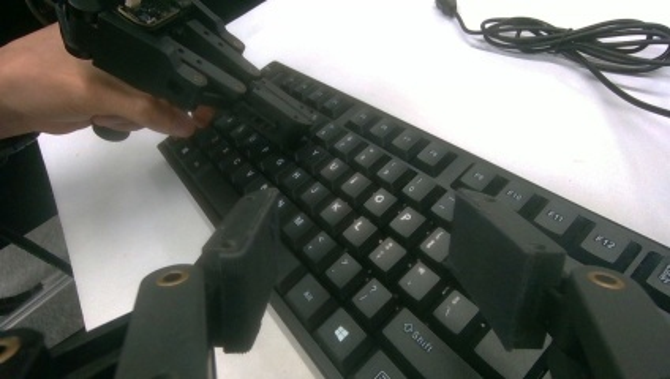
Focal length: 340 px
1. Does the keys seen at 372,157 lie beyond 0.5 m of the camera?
No.
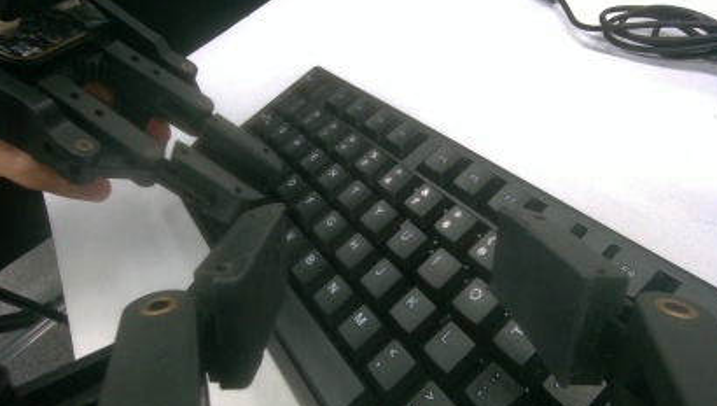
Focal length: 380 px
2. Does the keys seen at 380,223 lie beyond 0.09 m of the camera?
Yes.
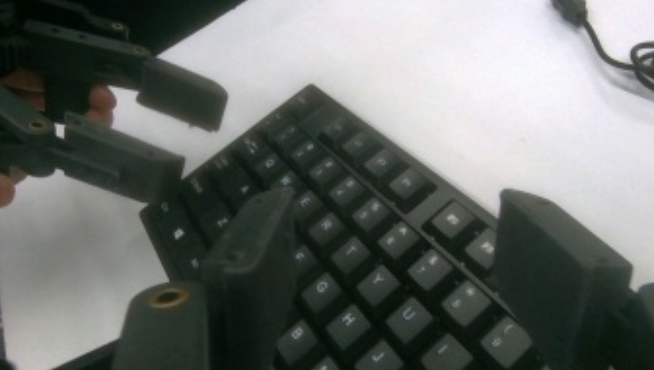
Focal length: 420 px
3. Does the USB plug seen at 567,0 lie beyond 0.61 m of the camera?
No.
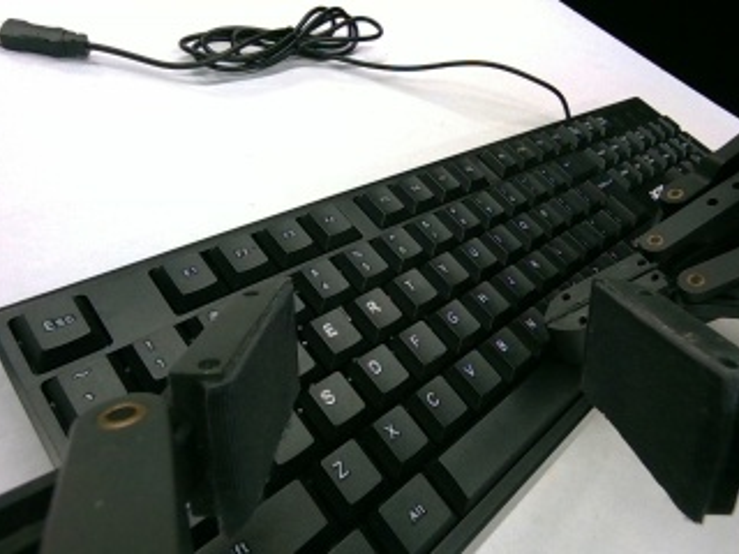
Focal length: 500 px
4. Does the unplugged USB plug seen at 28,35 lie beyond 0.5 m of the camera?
No.
